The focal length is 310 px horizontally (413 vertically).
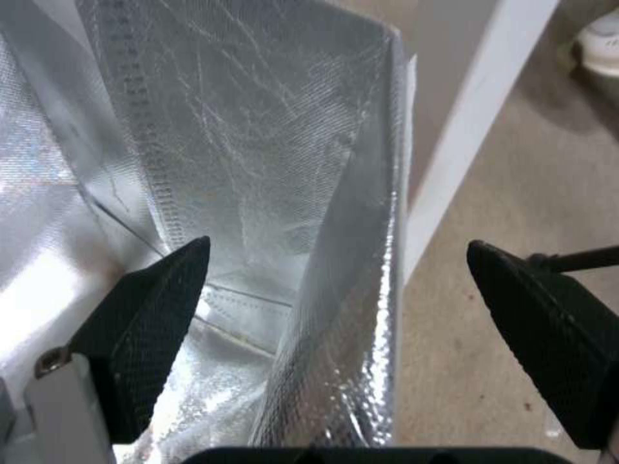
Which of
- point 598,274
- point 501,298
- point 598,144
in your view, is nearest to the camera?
point 501,298

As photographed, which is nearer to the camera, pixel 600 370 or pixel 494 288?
pixel 600 370

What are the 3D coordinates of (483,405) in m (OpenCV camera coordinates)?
(0.175, 0.130, 0.315)

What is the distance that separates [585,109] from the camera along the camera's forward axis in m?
0.602

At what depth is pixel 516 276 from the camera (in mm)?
91

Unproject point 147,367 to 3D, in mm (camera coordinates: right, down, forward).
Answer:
(-42, 26, 81)

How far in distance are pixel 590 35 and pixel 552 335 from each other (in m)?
0.717

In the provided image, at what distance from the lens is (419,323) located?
347 mm

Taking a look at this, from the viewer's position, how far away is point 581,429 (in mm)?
73

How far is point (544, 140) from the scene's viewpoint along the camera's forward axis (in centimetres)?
53.4

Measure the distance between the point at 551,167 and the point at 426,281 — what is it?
313 millimetres

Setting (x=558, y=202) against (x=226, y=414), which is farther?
(x=558, y=202)

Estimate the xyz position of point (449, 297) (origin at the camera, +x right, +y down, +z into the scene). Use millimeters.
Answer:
(163, 55, 366)

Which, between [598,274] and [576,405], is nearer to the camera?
[576,405]

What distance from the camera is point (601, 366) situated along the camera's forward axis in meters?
0.068

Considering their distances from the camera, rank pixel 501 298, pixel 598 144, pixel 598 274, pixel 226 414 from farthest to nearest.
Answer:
pixel 598 144 > pixel 598 274 > pixel 226 414 > pixel 501 298

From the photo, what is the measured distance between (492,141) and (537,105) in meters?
0.150

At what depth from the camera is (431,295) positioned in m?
0.365

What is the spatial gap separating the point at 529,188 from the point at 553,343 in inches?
19.04

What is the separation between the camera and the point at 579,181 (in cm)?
49.8

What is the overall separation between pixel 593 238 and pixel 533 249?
0.109 meters

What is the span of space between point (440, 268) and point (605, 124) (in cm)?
48.6

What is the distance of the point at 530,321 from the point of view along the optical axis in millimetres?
86
